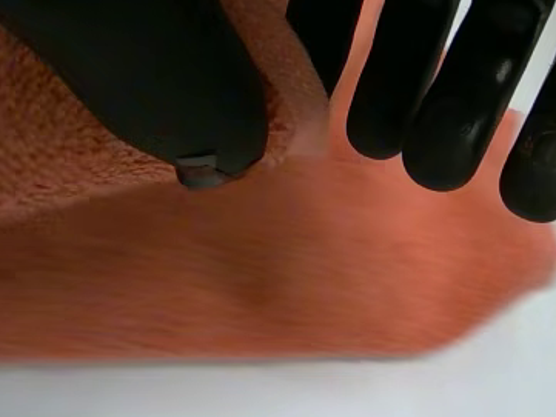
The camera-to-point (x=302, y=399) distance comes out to 20 cm.
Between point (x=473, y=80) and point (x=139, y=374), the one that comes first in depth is point (x=473, y=80).
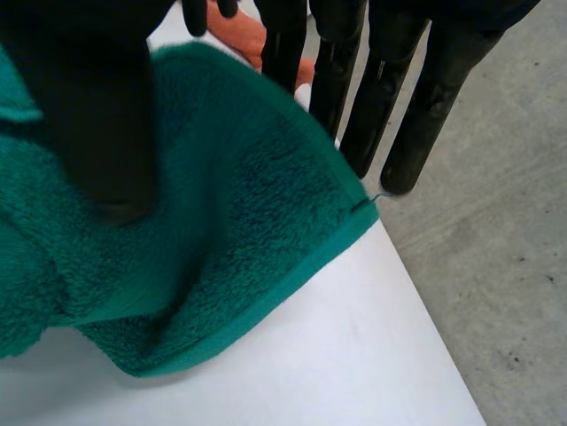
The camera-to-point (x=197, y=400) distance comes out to 19 cm.
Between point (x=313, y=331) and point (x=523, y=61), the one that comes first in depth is point (x=313, y=331).
